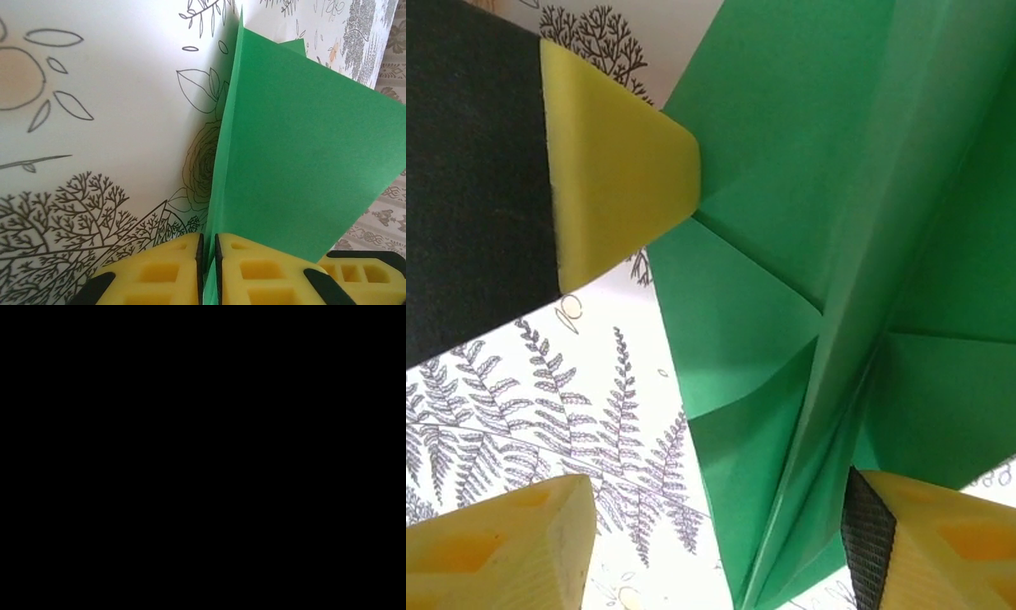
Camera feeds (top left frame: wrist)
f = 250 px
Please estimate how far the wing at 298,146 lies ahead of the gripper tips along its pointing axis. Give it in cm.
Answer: Close to 1.9 cm.
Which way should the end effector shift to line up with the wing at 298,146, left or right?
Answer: Hmm, right.
